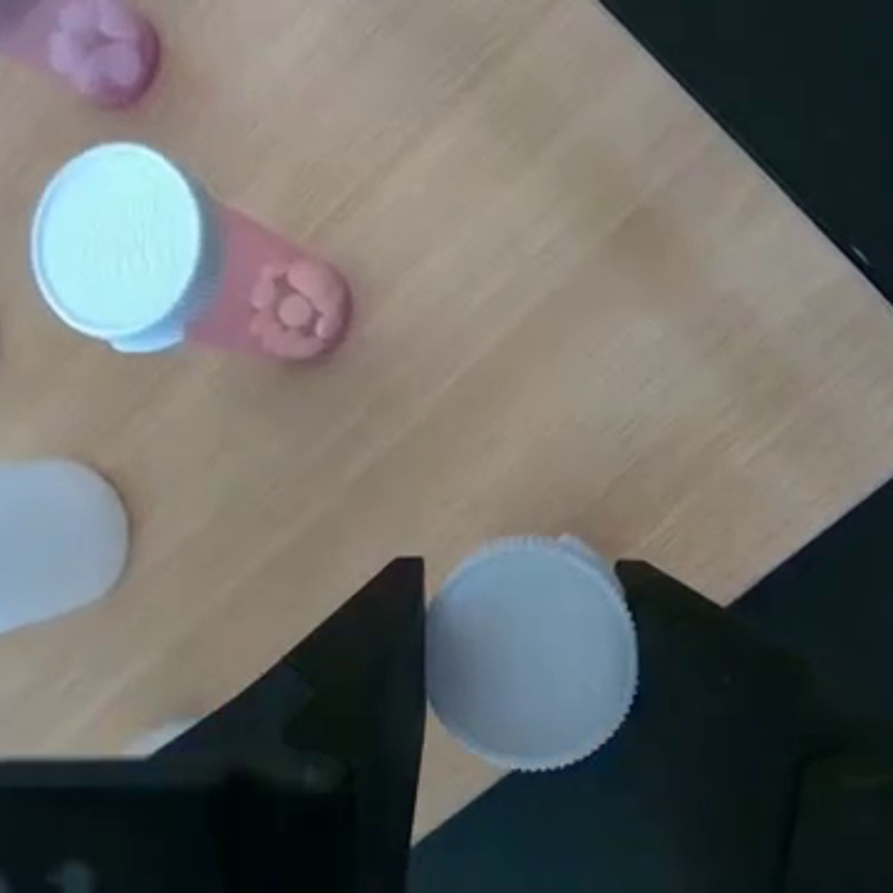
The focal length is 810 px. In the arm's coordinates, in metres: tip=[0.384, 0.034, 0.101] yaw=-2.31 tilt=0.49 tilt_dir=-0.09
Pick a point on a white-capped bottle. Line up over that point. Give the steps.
White-capped bottle: pixel (532, 651)
Spot straight below the gripper: (522, 594)
Error right in the picture ~ 0.005 m
Error up in the picture ~ -0.004 m
Picture right, in the arm's axes = (cos(yaw), sin(yaw)) = (cos(-2.31), sin(-2.31)) = (-0.674, -0.739)
Picture up, in the arm's axes = (-sin(yaw), cos(yaw)) = (0.739, -0.674)
Move = error right * picture right + error up * picture up = 0.005 * (-0.674, -0.739) + (-0.004) * (0.739, -0.674) = (-0.006, -0.001) m
Goal = tip + move = (0.384, 0.034) + (-0.006, -0.001) = (0.378, 0.033) m
Length of the move = sqrt((-0.006)**2 + (-0.001)**2) = 0.006 m
Already lined up (within 0.02 m)? 0.006 < 0.02, so yes
